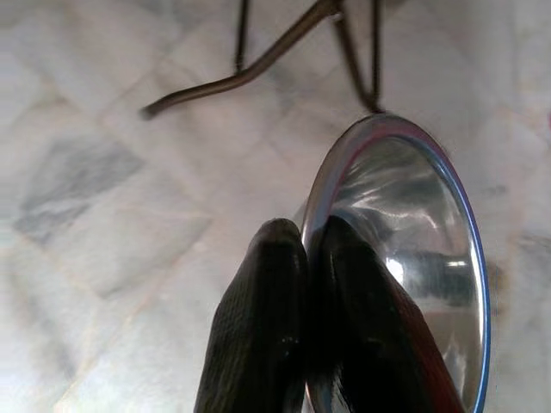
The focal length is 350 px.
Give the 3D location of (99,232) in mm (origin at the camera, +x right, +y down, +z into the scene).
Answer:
(-355, 51, 687)

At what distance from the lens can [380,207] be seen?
0.517 ft

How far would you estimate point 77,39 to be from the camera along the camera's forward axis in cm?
81.6

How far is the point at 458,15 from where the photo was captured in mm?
880

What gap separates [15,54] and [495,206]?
3.798 feet

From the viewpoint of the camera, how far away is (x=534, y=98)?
0.849 m

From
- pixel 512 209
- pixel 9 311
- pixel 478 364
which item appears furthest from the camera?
pixel 512 209

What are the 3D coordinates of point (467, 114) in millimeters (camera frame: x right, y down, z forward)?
(443, -218, 824)

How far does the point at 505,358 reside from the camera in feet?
2.448

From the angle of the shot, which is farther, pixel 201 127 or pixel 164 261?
pixel 201 127

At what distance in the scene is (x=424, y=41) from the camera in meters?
0.855

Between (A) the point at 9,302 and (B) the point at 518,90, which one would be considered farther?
(B) the point at 518,90

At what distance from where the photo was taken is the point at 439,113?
0.819 m

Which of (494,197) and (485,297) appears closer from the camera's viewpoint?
(485,297)

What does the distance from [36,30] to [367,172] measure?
99.2cm

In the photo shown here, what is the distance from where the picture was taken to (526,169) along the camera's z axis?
2.663 feet

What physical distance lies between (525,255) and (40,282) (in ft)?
3.308

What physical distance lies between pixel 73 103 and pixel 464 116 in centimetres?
90.5

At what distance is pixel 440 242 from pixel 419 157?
0.046m

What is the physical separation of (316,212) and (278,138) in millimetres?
727

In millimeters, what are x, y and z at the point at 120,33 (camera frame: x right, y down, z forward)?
(-376, -410, 820)

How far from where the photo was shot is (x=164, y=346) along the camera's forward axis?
65.0cm

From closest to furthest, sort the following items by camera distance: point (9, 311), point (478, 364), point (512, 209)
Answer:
point (478, 364) → point (9, 311) → point (512, 209)
